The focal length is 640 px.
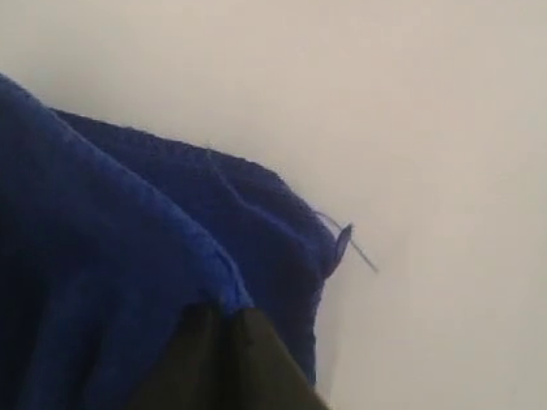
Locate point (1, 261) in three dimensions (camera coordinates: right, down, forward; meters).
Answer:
(-0.077, 0.016, 0.178)

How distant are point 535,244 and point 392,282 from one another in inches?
1.82

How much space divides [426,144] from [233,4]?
0.078 meters

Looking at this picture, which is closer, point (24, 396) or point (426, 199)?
point (24, 396)

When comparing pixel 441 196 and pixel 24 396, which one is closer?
pixel 24 396

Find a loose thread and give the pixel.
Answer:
(349, 239)

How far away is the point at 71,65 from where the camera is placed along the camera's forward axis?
0.206 metres

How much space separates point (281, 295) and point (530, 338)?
0.078 metres

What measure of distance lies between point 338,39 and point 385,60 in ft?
0.055

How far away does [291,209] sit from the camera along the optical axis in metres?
0.191

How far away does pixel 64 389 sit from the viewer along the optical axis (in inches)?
6.80

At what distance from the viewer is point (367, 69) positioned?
0.213 m

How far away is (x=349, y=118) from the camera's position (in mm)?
210

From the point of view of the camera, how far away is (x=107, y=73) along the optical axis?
207 mm

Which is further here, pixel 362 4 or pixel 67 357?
pixel 362 4

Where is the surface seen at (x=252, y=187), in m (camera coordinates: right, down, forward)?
(-0.006, -0.005, 0.194)

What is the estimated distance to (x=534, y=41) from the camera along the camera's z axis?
0.218 meters

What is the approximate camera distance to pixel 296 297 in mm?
188
